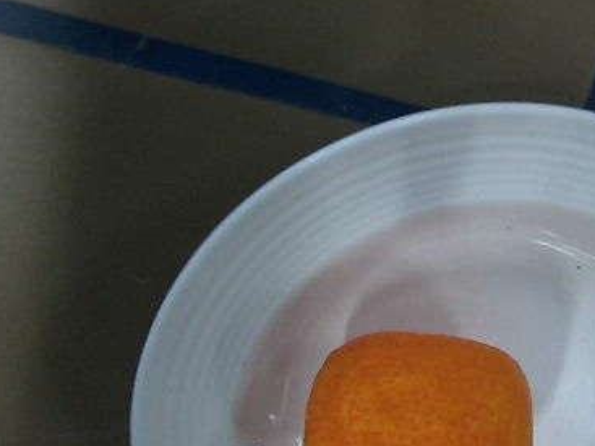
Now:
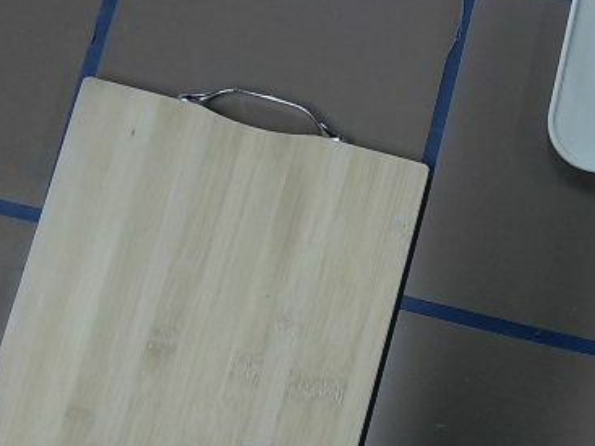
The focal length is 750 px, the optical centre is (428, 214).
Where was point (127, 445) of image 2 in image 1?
out of view
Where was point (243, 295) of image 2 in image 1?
out of view
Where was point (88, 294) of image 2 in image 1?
out of view
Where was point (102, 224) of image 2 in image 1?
out of view
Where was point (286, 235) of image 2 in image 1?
out of view
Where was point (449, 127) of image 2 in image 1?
out of view
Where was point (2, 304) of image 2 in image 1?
out of view
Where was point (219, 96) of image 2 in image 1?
out of view
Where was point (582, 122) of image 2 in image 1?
out of view
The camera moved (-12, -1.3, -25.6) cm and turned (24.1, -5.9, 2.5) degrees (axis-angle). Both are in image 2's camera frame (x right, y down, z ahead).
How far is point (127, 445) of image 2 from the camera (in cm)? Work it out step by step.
In image 1: out of view, so can't triangulate
Depth by eye: about 49.0 cm
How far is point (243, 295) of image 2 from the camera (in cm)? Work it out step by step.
In image 1: out of view, so can't triangulate
Depth by eye: about 50.0 cm
